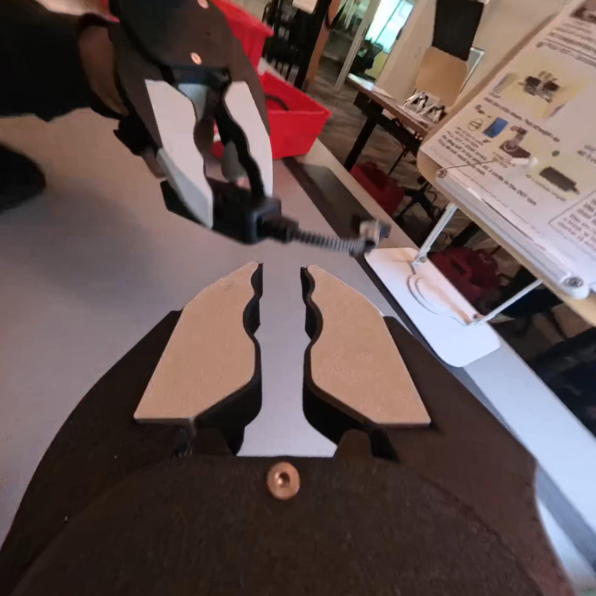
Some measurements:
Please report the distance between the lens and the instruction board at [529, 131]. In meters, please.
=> Looks like 0.338 m.
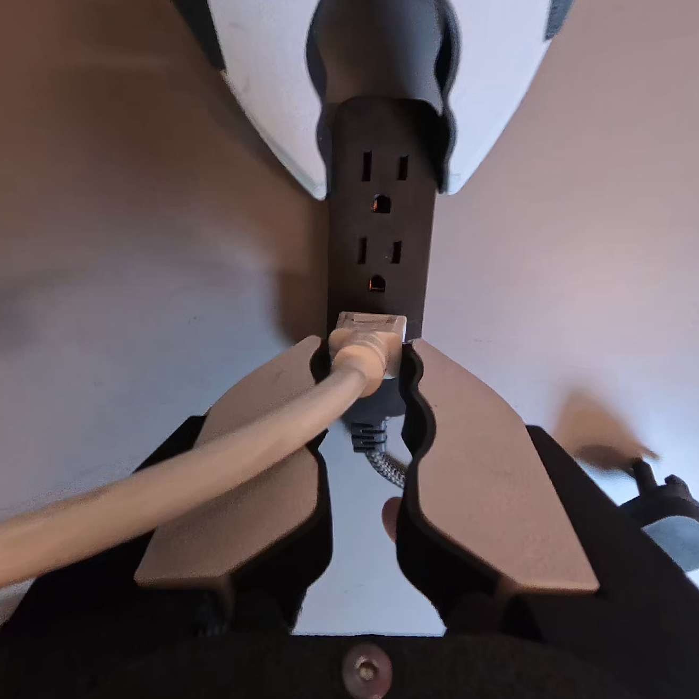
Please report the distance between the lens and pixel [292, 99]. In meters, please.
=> Looks like 0.123 m.
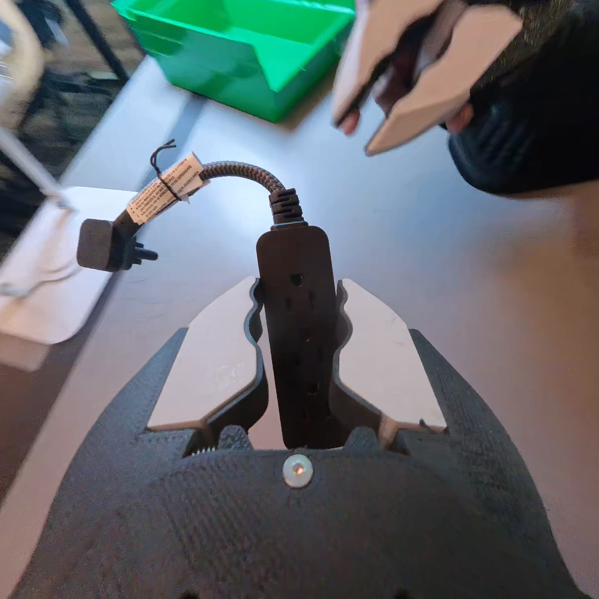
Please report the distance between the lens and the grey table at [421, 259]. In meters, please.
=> Looks like 0.274 m.
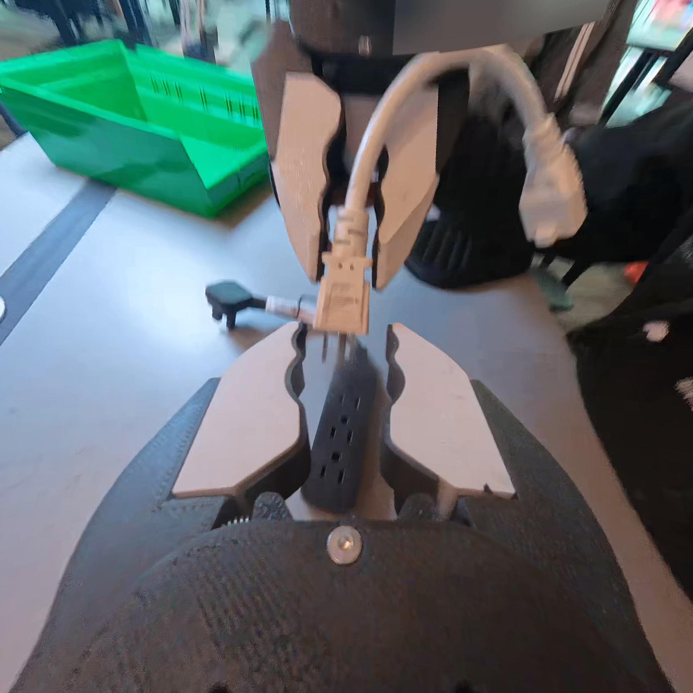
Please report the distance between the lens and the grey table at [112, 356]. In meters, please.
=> Looks like 0.263 m.
